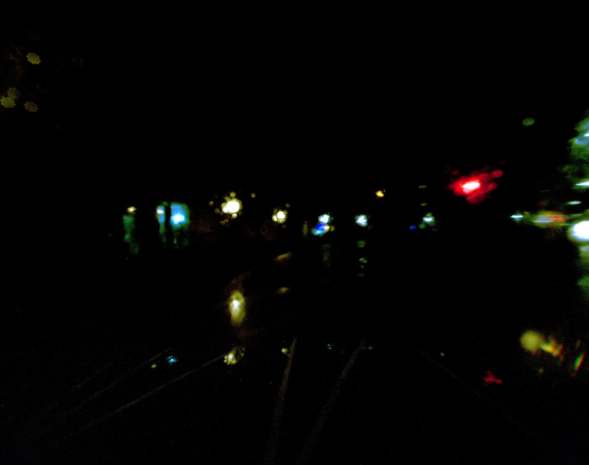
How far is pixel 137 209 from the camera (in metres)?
10.4

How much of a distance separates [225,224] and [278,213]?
9.94 meters

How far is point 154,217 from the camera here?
1148 cm

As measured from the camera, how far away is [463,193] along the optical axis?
563cm

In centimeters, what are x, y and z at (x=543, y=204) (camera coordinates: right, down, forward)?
(5445, -667, 4546)

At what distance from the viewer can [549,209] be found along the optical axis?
4705 cm

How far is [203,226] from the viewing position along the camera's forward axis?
16206 millimetres

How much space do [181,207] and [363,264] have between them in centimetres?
1229

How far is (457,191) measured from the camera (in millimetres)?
5651

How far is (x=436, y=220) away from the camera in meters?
43.2

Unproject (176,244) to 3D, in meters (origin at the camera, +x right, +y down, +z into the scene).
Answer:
(-8.03, 0.64, 13.91)

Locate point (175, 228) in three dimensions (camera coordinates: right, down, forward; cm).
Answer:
(-758, -42, 1301)

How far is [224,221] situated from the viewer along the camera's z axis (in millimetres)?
18360

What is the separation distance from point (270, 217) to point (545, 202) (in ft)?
207

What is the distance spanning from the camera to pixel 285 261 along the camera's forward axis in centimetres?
1244
